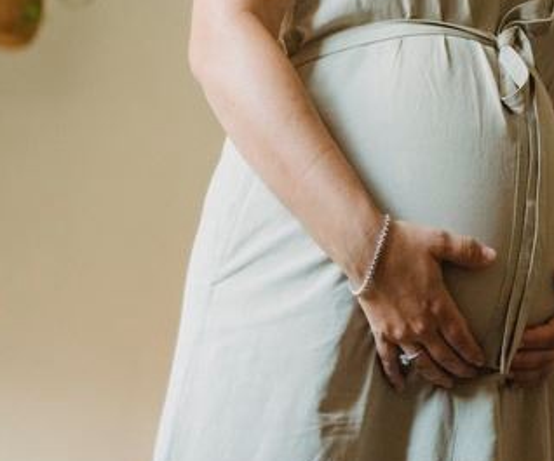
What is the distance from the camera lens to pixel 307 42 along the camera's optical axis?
0.76 meters

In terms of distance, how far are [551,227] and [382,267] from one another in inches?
6.0

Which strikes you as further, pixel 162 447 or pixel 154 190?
pixel 154 190

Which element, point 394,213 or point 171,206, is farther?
point 171,206

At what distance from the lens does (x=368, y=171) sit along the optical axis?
70cm

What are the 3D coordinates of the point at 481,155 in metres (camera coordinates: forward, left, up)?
(0.71, -0.13, 0.05)

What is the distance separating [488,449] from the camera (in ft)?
2.28

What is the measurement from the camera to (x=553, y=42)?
80 cm

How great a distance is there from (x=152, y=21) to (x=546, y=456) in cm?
88

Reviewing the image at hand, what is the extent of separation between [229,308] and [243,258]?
3 cm

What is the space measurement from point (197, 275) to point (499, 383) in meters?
0.21

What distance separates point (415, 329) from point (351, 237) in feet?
0.22

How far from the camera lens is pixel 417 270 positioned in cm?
66

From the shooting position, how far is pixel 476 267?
69cm

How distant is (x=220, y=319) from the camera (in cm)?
71

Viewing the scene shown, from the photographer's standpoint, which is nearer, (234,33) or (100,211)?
(234,33)

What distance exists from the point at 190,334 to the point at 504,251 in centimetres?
21

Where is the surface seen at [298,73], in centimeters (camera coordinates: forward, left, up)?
(74, -1, 10)

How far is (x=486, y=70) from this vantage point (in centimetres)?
74

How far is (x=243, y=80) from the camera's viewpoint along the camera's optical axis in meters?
0.69

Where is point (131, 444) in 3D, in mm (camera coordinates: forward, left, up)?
(1268, 164, -241)
